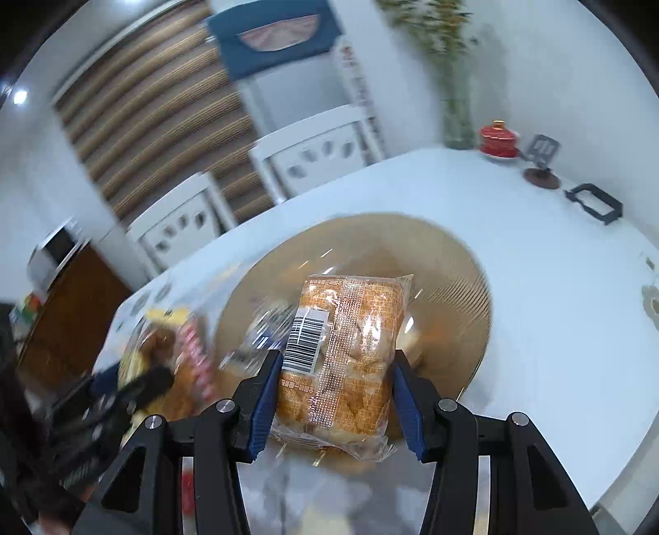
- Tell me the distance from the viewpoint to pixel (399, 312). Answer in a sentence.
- From the lens, pixel (399, 312) is about 11.5 centimetres away.
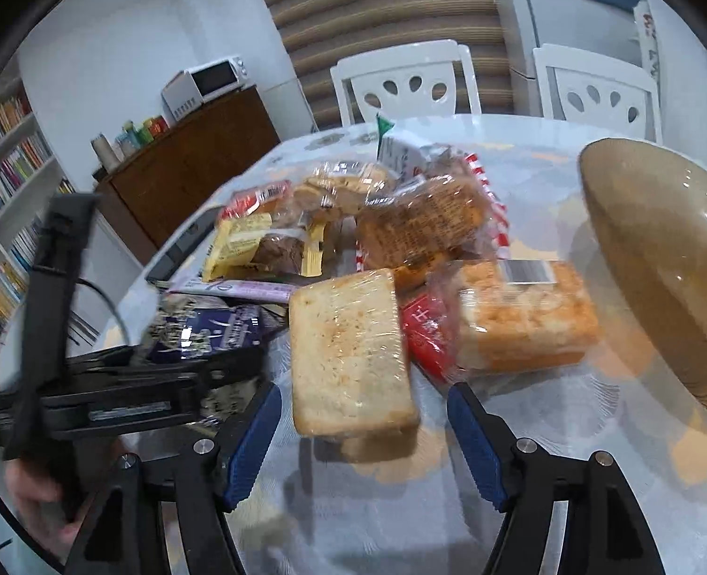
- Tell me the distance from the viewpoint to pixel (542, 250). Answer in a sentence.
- From the lens, pixel (542, 250) is about 17.7 centimetres away.
